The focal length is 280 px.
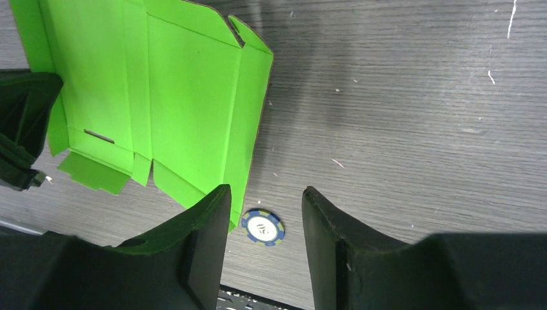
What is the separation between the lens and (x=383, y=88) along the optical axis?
0.161 m

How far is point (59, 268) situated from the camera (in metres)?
0.033

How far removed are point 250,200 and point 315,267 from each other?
0.442 feet

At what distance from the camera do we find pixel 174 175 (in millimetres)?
242

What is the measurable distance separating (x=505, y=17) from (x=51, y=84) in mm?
302

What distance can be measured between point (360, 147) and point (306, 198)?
0.073 m

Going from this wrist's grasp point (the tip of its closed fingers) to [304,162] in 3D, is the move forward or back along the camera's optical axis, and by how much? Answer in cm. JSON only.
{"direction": "forward", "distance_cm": 5.2}

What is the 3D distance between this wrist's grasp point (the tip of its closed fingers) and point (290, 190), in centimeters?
7.1

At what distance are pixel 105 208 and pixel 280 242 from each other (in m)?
0.210

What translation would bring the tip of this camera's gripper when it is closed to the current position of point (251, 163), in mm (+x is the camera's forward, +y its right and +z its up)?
(55, -10, 15)

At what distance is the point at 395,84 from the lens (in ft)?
0.518

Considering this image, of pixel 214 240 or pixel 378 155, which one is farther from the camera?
pixel 378 155

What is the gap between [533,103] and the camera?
0.141m

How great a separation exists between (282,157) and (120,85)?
0.457 ft

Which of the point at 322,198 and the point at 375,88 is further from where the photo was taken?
the point at 375,88

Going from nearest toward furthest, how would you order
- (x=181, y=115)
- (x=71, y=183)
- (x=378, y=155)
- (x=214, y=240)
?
(x=214, y=240) < (x=378, y=155) < (x=181, y=115) < (x=71, y=183)

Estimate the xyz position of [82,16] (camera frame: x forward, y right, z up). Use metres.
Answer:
(0.196, -0.133, 0.101)

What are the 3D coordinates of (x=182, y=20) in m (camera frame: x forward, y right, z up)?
(0.171, -0.054, 0.085)

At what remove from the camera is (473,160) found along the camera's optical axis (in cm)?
16.3

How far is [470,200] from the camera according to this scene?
0.573 ft

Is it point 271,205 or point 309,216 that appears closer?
point 309,216

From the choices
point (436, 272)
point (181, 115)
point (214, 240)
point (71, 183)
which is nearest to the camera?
point (436, 272)

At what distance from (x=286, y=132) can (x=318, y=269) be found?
0.113m

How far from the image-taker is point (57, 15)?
0.204 metres

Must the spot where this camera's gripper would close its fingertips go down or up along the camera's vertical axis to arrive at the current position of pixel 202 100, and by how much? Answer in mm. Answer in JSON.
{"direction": "up", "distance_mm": 58}

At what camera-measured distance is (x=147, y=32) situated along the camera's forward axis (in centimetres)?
18.7

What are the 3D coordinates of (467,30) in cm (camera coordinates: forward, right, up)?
(13.6, 9.7, 6.3)
